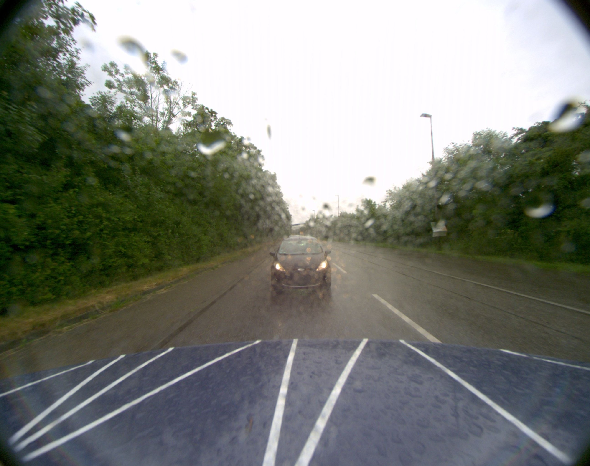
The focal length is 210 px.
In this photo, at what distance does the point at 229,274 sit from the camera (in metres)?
8.87

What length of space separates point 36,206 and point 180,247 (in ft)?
16.8

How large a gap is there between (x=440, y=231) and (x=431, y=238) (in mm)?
2880

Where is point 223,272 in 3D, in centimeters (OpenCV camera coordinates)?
(-331, 170, 938)

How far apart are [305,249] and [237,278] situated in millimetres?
2942

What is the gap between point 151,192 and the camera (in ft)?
28.7

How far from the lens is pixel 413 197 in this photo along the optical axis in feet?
70.4

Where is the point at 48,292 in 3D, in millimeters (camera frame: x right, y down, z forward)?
(-5299, 1212, 4430)

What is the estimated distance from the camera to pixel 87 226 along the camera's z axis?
16.8 ft

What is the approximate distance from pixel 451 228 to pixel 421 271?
10446 millimetres

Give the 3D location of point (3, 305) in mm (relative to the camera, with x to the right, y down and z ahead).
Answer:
(-5254, 1252, 3727)

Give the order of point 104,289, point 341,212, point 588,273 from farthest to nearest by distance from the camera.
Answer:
point 341,212, point 588,273, point 104,289

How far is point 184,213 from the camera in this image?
10843 mm

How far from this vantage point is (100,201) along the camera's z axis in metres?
5.78

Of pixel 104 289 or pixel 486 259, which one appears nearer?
pixel 104 289

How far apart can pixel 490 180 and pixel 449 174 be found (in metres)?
7.21

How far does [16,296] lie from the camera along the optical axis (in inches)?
152

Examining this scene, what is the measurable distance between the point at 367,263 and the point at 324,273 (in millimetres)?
6173

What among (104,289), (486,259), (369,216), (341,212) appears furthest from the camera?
(341,212)

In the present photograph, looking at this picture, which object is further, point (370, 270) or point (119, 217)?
point (370, 270)

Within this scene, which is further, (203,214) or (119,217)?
(203,214)

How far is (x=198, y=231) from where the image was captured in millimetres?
11434

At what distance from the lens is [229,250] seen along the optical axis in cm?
1629
